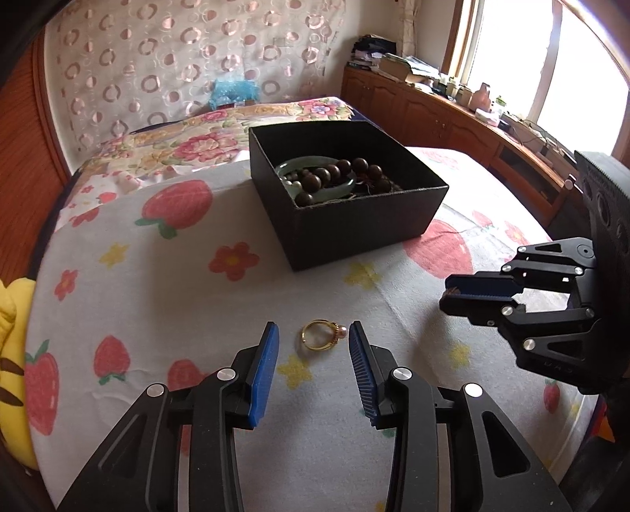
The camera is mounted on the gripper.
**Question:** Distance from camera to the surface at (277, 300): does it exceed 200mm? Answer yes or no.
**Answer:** No.

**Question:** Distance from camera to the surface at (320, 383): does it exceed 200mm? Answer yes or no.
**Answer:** No.

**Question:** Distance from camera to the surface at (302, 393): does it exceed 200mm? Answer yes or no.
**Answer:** No.

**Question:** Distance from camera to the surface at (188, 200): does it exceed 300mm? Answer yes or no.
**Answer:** No.

